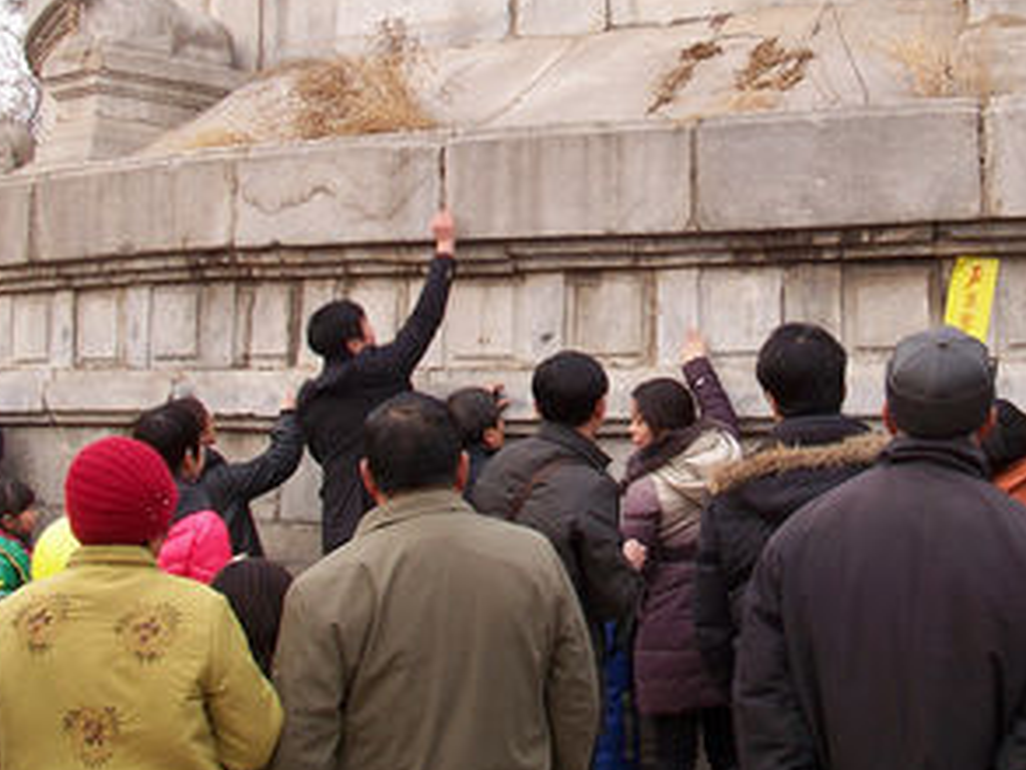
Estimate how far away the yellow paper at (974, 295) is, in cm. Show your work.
Edge pixels: (978, 255), (968, 336)
Actual span ≈ 31.2 cm
Apparent span = sqrt((978 - 968)^2 + (336 - 255)^2) = 82 px
Focal length ≈ 1750 px
Depth = focal length * actual span / apparent span = 1750 * 31.2 / 82 = 665.9 cm
